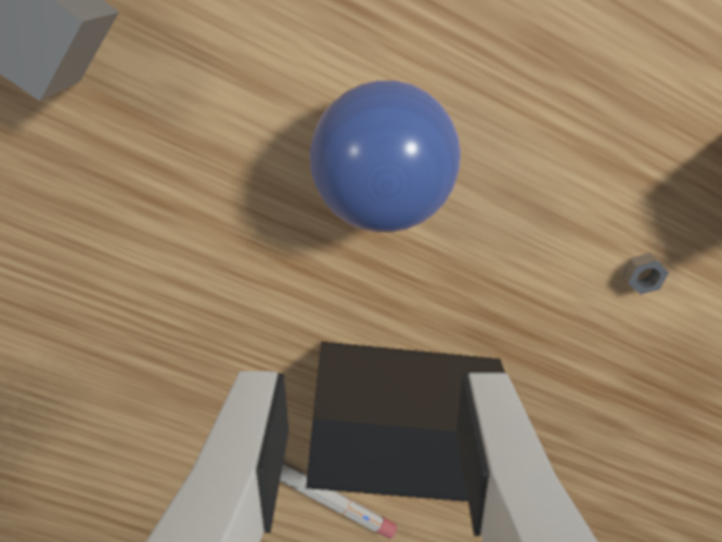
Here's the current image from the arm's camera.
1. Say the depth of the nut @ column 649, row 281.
27.4 cm or so.
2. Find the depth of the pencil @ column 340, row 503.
Its depth is about 34.2 cm.
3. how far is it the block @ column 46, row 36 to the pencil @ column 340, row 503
It's about 27.8 cm.
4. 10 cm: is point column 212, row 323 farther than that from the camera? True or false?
true
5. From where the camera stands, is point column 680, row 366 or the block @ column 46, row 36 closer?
Looks like the block @ column 46, row 36.
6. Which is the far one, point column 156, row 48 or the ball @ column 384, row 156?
Point column 156, row 48, by depth.
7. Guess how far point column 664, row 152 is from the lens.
It's roughly 24.8 cm from the lens.
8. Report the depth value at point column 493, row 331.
Approximately 29.3 cm.
